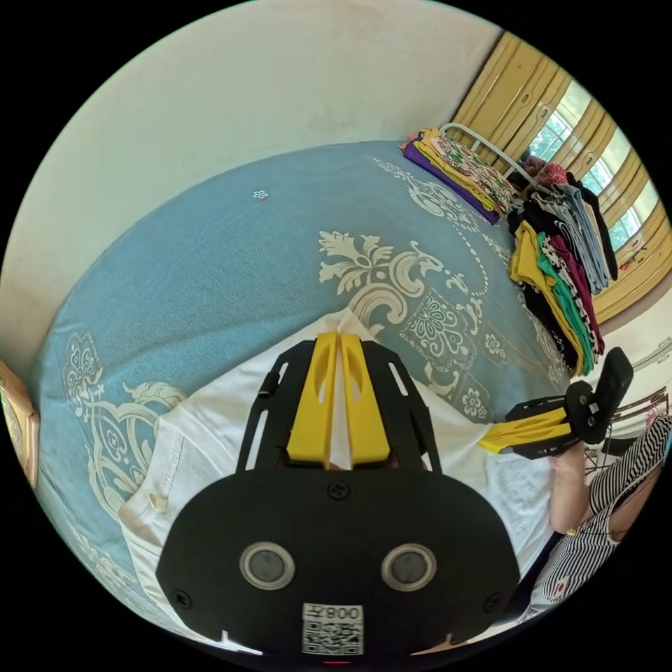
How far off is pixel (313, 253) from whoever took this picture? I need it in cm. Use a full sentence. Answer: From where the picture was taken, pixel (313, 253) is about 31.7 cm away.
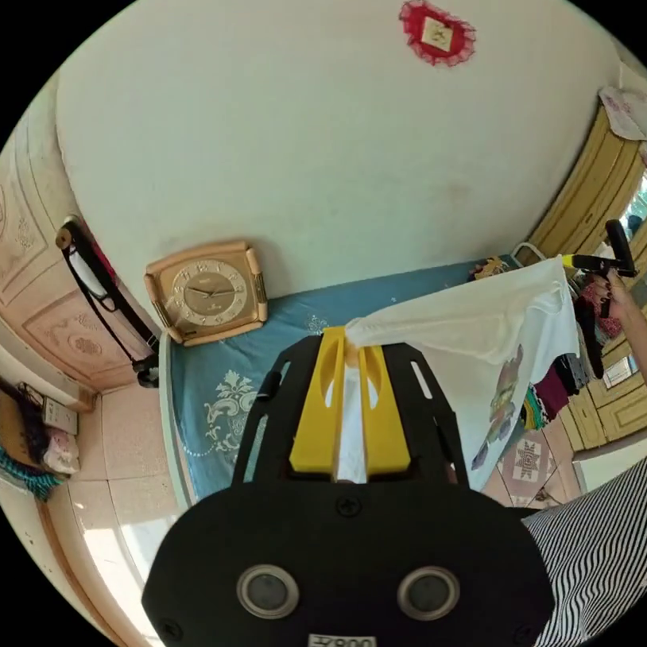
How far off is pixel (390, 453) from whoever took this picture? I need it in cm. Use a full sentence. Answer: From where the picture was taken, pixel (390, 453) is about 6.1 cm away.
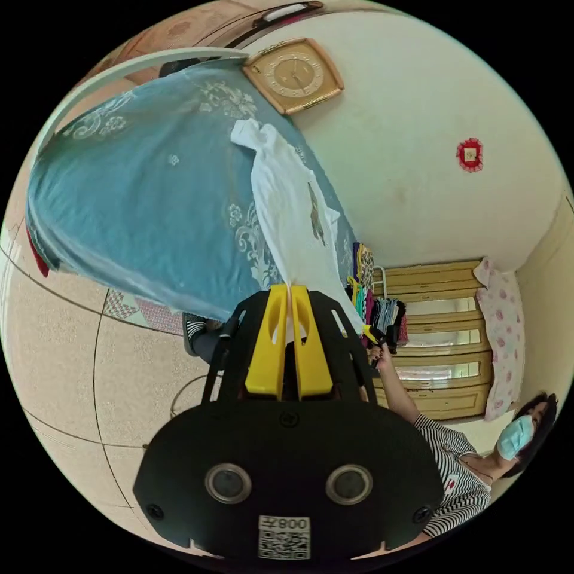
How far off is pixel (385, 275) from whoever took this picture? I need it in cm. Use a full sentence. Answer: From where the picture was taken, pixel (385, 275) is about 251.2 cm away.
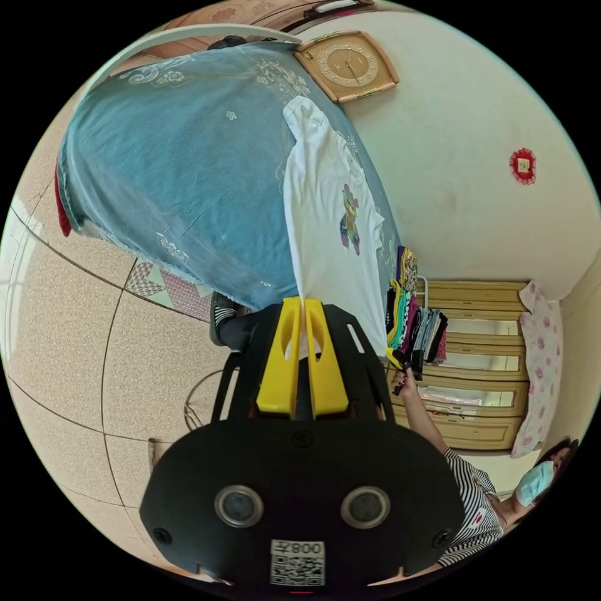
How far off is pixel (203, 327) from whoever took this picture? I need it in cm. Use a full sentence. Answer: From where the picture was taken, pixel (203, 327) is about 97.8 cm away.
